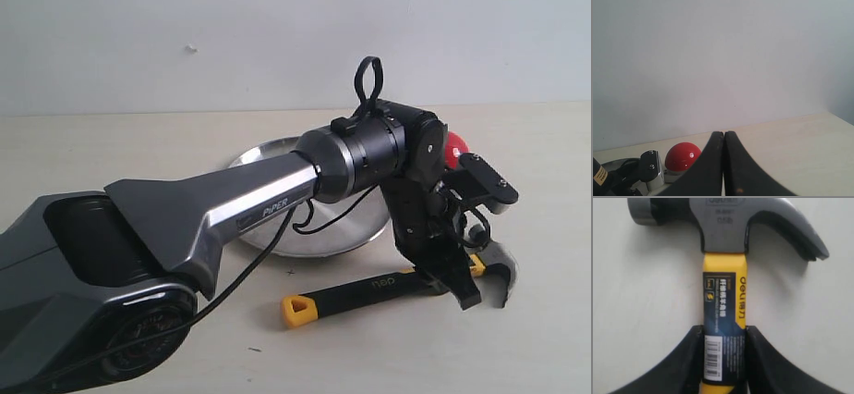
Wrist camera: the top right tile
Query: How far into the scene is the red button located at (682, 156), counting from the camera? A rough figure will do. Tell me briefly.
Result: Roughly 0.47 m from the viewpoint.
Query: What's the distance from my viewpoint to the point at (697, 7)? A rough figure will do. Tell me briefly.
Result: Maybe 0.56 m.
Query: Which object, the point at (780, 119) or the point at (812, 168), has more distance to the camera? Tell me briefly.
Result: Probably the point at (780, 119).
